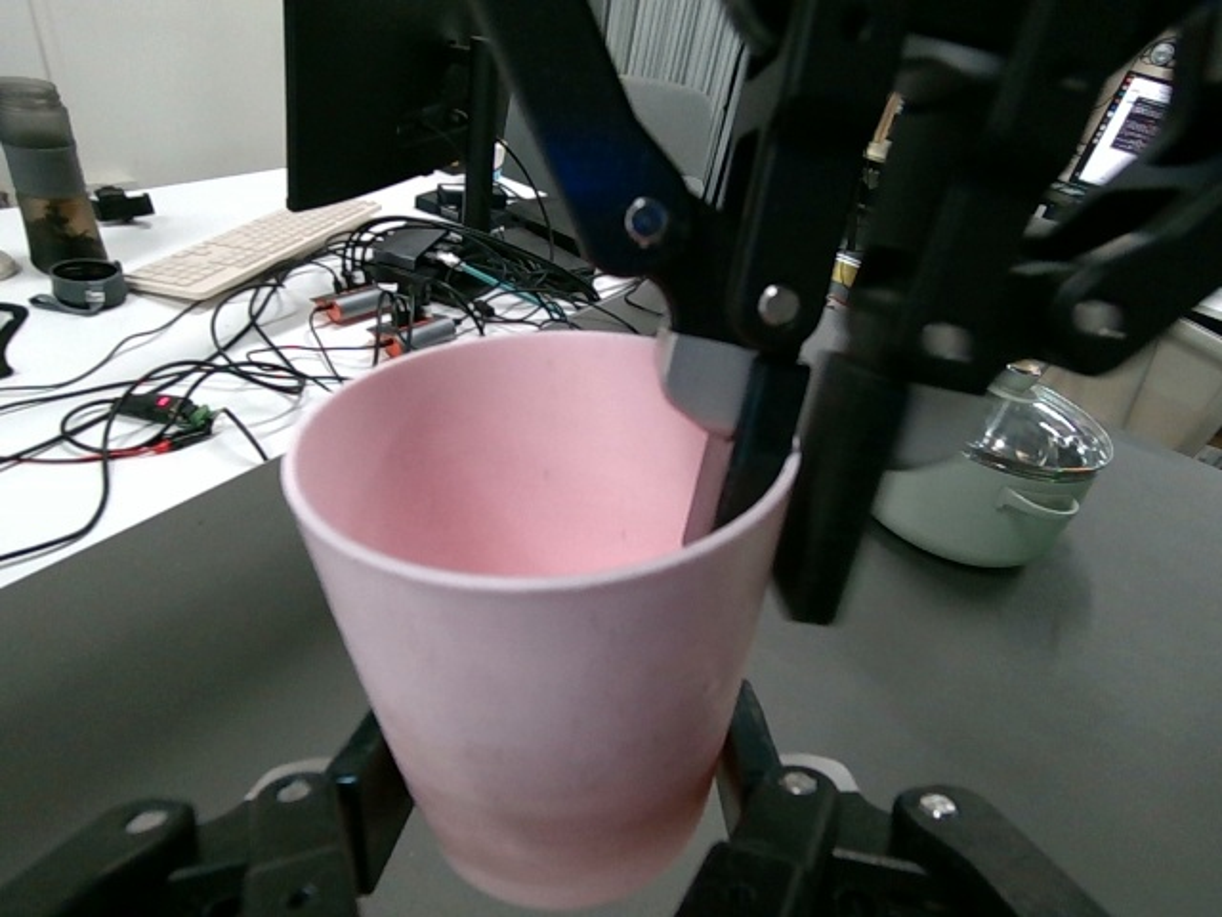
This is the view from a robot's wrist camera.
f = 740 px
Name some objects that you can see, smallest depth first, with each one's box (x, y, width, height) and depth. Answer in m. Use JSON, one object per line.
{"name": "dark water bottle", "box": [0, 76, 107, 195], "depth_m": 0.834}
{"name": "black computer monitor", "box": [283, 0, 225, 229], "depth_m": 0.872}
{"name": "white keyboard", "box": [126, 201, 254, 101], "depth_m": 0.967}

